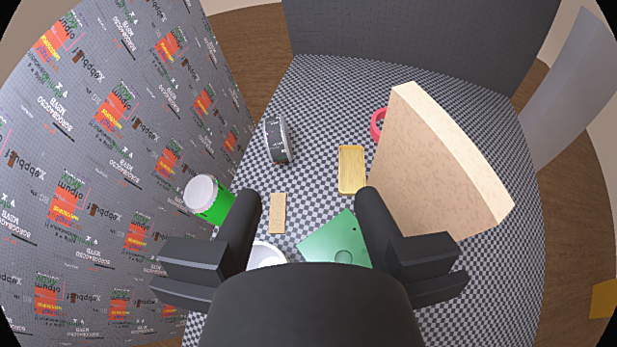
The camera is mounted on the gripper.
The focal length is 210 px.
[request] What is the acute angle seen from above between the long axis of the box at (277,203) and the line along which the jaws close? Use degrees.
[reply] Roughly 89 degrees.
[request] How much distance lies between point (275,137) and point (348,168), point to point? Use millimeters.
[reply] Roughly 139 mm.
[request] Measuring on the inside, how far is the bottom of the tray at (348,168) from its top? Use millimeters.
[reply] Roughly 11 mm.
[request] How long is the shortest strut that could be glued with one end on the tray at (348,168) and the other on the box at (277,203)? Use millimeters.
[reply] Roughly 88 mm.
